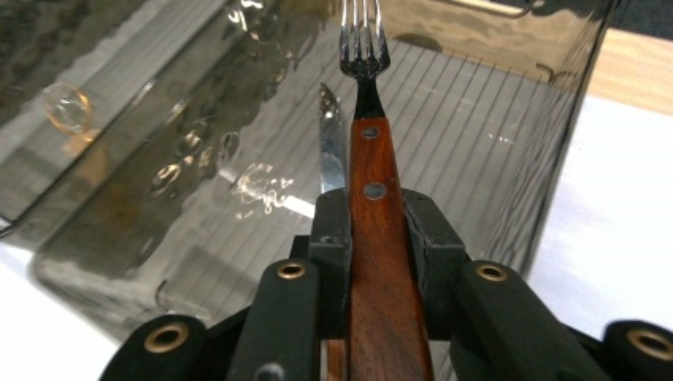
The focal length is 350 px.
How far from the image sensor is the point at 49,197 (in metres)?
0.14

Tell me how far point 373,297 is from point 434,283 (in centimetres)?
1.3

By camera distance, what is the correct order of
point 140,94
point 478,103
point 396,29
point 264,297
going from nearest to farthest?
point 264,297 → point 140,94 → point 478,103 → point 396,29

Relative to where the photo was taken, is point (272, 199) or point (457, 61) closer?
point (272, 199)

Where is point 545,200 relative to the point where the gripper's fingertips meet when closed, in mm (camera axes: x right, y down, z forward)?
(63, -3, 6)

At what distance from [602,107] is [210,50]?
23.6 centimetres

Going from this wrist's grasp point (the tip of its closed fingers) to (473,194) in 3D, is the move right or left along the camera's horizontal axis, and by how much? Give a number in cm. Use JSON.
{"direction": "right", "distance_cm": 7.1}

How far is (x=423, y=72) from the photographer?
0.25 metres

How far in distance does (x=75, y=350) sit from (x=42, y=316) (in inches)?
1.25

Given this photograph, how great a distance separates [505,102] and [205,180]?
198mm

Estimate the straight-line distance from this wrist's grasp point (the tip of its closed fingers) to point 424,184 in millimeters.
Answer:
104

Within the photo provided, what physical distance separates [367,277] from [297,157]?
15.4cm

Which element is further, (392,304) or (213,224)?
(213,224)

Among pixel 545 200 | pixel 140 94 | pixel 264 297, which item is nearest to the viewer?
pixel 264 297

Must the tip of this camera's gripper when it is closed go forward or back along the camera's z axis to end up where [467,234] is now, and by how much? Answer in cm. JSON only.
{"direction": "forward", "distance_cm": 7.7}

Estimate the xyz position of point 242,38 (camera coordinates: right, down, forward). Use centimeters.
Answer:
(-5.3, -8.5, 19.3)

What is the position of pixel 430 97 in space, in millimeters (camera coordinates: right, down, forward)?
(65, -63, 235)

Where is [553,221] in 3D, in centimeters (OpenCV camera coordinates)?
(11.8, 1.7, 18.6)

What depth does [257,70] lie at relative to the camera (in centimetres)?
20.6

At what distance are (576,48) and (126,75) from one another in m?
0.32

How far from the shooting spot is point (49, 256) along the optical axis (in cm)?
12.8

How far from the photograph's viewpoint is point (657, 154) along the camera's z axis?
0.20 metres

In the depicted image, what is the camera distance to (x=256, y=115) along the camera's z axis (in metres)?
0.21

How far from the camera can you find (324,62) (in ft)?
0.84

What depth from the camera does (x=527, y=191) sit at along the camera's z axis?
0.15 m

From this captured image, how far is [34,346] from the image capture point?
0.614ft
